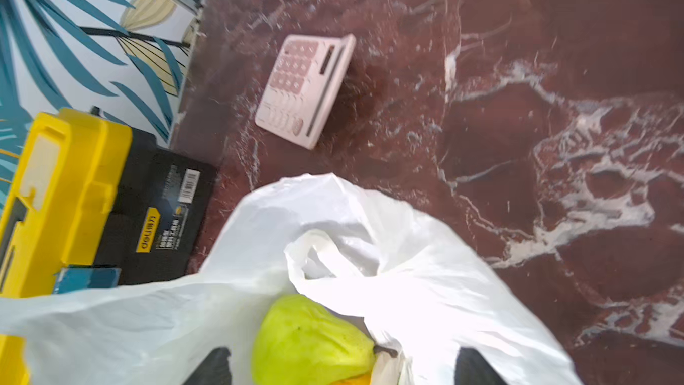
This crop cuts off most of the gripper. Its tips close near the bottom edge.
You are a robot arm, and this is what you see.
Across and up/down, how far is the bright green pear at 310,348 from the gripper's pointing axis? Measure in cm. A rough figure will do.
You'd move 2 centimetres to the left and 10 centimetres down.
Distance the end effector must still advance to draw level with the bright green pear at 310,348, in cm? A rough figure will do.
Around 8 centimetres forward.
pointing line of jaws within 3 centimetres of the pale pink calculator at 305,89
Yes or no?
No
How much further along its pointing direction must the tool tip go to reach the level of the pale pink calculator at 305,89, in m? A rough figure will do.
0.33 metres forward.
